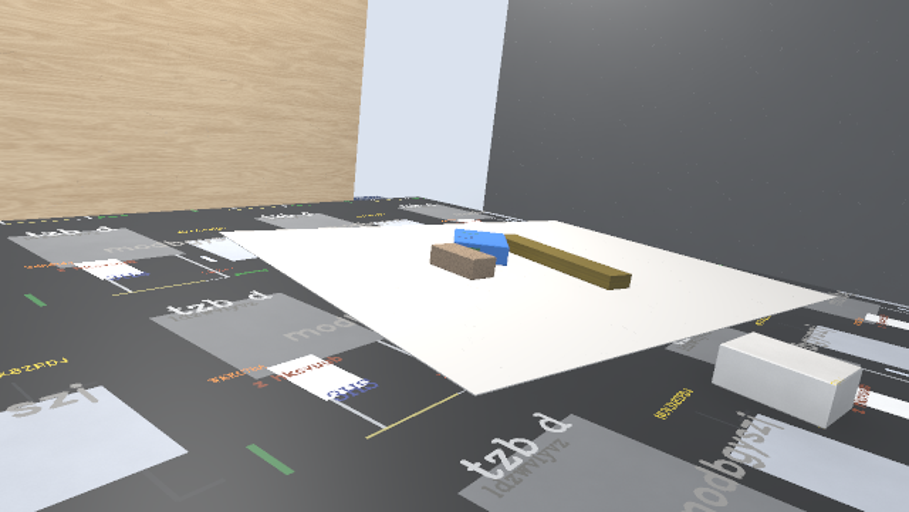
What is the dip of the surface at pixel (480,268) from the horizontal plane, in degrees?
Approx. 89 degrees.
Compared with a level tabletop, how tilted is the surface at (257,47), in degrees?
Approx. 90 degrees.
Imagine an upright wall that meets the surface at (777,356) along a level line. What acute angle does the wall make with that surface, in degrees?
Approx. 88 degrees.
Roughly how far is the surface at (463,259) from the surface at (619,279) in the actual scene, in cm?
Approx. 15.8 centimeters.
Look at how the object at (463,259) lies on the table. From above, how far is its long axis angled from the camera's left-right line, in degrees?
Approx. 48 degrees.
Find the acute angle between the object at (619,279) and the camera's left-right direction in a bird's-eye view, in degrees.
Approx. 56 degrees.
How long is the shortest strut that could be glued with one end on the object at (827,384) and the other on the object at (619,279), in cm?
Approx. 18.1 centimeters.
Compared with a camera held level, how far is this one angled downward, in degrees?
Approx. 13 degrees.
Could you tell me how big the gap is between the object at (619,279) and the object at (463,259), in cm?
Approx. 9.2 centimeters.
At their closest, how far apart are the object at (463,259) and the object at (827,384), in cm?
Approx. 24.1 centimeters.
